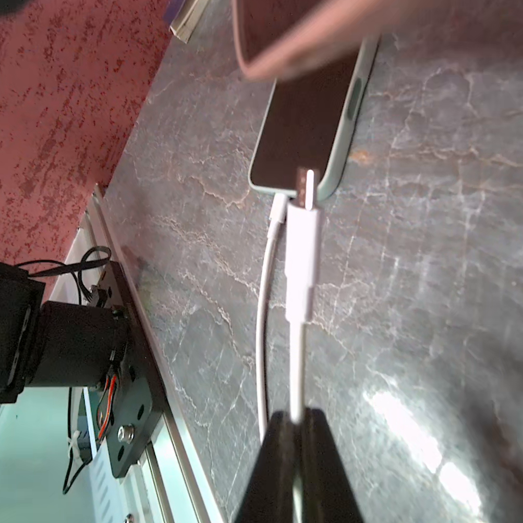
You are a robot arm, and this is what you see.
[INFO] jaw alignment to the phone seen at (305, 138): 0.5 centimeters to the right, then 4.3 centimeters up
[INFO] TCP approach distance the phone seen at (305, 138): 13.9 centimeters
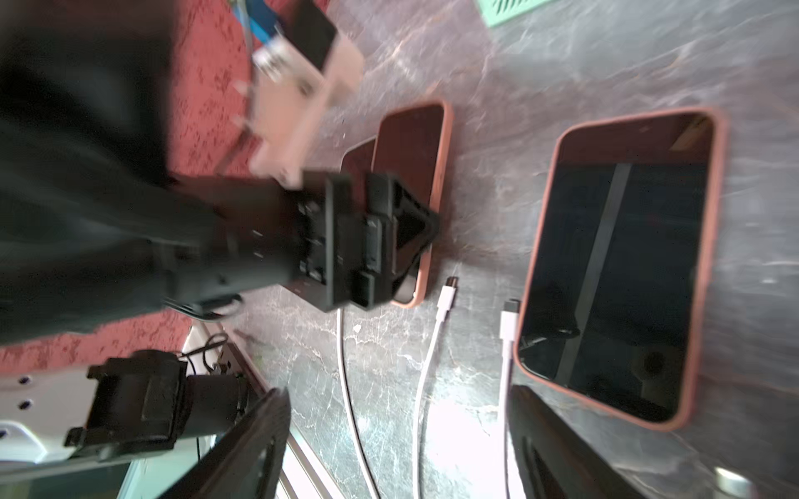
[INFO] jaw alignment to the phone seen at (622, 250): 11.9 centimeters to the right, then 1.9 centimeters up
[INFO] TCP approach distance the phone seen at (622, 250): 6.9 centimeters
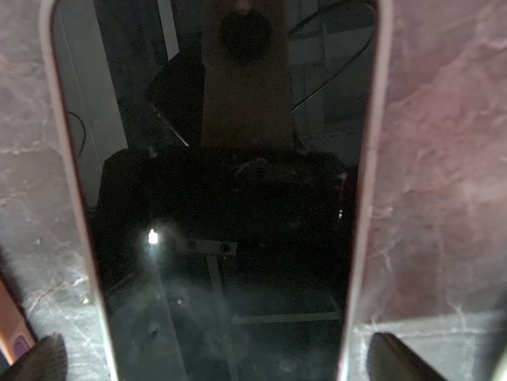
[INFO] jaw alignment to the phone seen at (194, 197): 0.5 centimeters to the left, then 4.5 centimeters up
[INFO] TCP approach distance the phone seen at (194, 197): 0.9 centimeters
